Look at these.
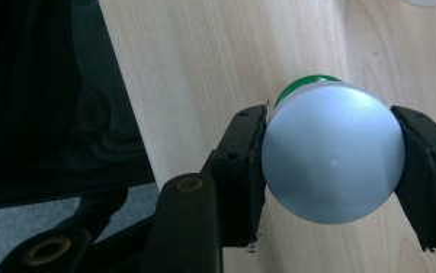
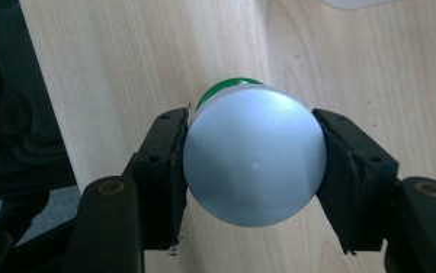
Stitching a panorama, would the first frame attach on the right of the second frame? no
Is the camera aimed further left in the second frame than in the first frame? no
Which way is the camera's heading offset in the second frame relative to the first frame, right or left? right
